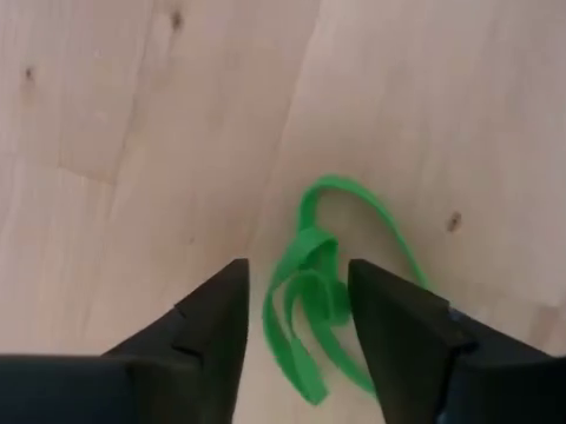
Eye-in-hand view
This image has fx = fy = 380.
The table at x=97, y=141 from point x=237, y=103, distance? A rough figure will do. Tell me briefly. A string stretched from the table at x=97, y=141 to point x=237, y=103 would measure 4 cm.
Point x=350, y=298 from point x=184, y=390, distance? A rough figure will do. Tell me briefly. A string stretched from point x=350, y=298 to point x=184, y=390 would measure 7 cm.
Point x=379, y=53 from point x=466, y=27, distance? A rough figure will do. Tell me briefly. A string stretched from point x=379, y=53 to point x=466, y=27 would measure 2 cm.
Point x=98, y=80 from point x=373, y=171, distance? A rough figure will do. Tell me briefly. A string stretched from point x=98, y=80 to point x=373, y=171 would measure 9 cm.
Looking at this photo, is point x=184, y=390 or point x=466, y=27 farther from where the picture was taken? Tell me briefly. As for point x=184, y=390 and point x=466, y=27, the farther away is point x=466, y=27.
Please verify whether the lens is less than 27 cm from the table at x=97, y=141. Yep.
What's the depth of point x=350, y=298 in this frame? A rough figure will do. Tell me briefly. Looking through the camera, point x=350, y=298 is about 11 cm away.
